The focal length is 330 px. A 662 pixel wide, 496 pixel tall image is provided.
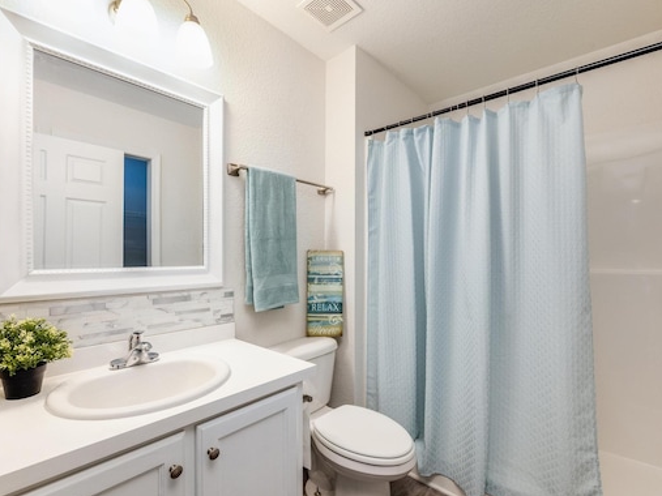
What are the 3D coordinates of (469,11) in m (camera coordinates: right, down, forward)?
(0.66, -1.12, 1.57)

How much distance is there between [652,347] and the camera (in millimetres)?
1576

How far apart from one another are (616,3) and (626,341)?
1634 millimetres

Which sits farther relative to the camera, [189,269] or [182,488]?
[189,269]

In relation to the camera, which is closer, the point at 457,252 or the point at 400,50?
the point at 457,252

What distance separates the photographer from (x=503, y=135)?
1.37m

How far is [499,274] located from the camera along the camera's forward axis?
1.40 metres

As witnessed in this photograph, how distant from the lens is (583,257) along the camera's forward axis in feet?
3.84

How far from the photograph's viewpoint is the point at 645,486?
4.76 ft

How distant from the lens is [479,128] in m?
1.43

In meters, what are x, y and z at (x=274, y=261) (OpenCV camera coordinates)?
(-0.27, 0.07, 1.58)

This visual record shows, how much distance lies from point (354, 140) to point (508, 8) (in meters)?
0.92

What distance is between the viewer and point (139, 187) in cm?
125

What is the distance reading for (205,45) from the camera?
133 cm

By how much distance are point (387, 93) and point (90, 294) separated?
1869 mm

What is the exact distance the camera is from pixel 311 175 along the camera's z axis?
1874mm

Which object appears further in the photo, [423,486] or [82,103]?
[423,486]

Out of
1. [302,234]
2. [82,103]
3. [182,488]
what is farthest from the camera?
[302,234]

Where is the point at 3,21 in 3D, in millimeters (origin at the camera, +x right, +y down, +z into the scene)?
(-926, -641, 983)

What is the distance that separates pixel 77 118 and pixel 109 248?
1.44 ft

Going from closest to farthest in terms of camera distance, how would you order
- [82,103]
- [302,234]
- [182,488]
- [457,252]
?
[182,488] < [82,103] < [457,252] < [302,234]

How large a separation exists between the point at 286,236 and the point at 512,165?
1062mm

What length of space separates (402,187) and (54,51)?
56.2 inches
